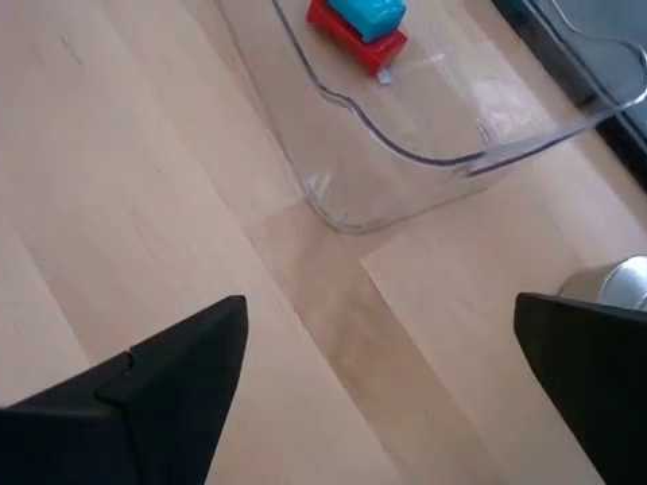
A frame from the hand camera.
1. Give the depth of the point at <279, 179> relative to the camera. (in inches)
about 10.2in
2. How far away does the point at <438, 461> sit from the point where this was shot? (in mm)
about 229mm
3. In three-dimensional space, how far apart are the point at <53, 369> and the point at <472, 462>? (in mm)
about 213mm
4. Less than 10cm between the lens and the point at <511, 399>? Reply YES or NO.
NO
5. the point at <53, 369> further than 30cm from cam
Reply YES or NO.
NO
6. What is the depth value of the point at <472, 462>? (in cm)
about 23.2cm
